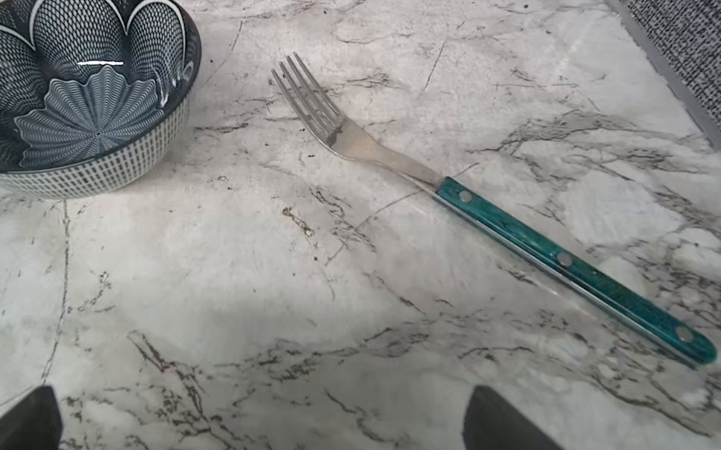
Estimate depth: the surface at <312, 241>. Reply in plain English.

Maybe 7.7 inches.

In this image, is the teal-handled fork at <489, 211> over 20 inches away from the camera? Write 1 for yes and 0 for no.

0

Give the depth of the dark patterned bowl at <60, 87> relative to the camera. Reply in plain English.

I'd estimate 7.2 inches.

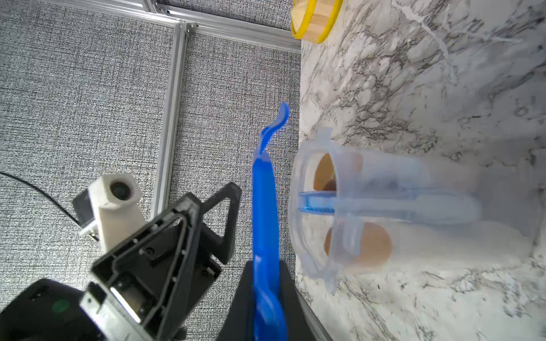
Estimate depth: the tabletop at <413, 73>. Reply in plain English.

Maybe 8.4 inches.

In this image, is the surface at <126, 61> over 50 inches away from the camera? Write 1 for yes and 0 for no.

0

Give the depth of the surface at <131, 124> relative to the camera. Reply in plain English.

I'd estimate 22.0 inches.

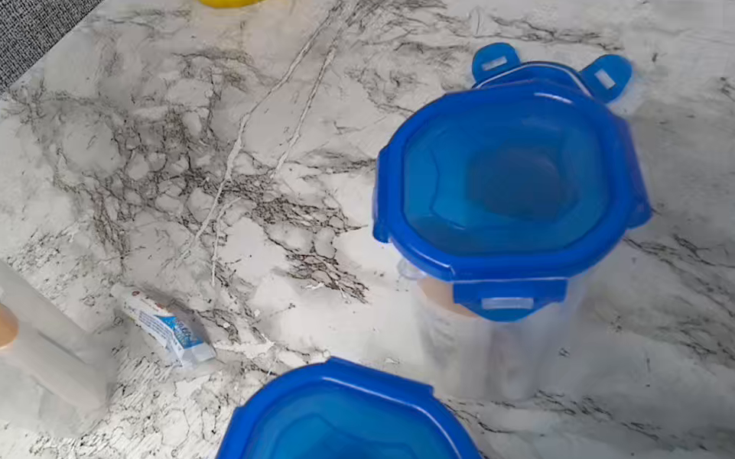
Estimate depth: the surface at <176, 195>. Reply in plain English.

Maybe 17.2 inches.

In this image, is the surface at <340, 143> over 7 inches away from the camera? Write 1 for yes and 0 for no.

1

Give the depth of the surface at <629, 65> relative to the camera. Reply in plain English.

I'd estimate 16.2 inches.

